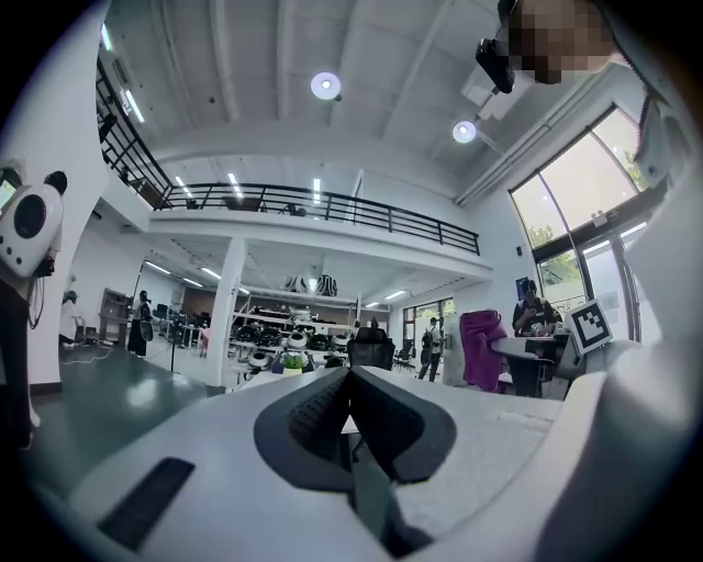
**Which one is more in the foreground, the spot at pixel (265,360) or the spot at pixel (470,283)? Reply in plain English.**
Weighing the spot at pixel (265,360) against the spot at pixel (470,283) for camera distance, the nearer is the spot at pixel (265,360).

**Verify: the spot at pixel (317,243) has smaller depth from the camera than the spot at pixel (480,175).**
yes

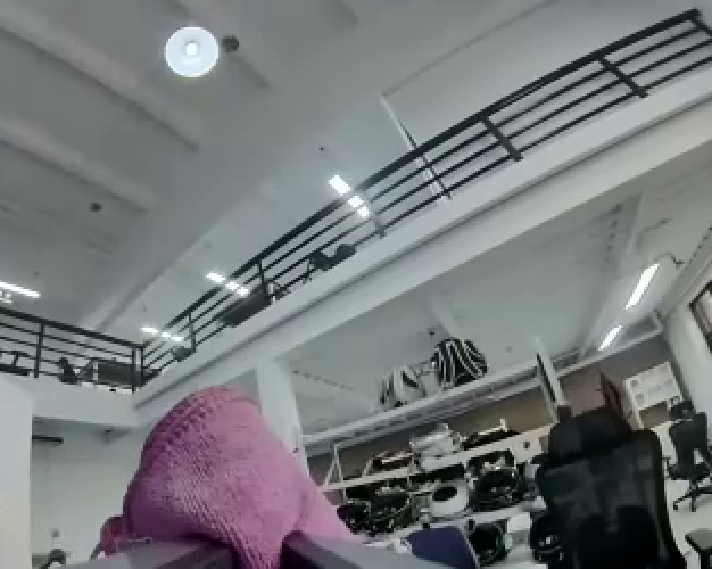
**Which one is more in the foreground, the spot at pixel (335,347) or the spot at pixel (578,463)? Reply in plain English.**
Weighing the spot at pixel (335,347) against the spot at pixel (578,463) for camera distance, the nearer is the spot at pixel (578,463).

**Verify: the spot at pixel (185,62) has smaller depth from the camera than the spot at pixel (444,76).**
yes

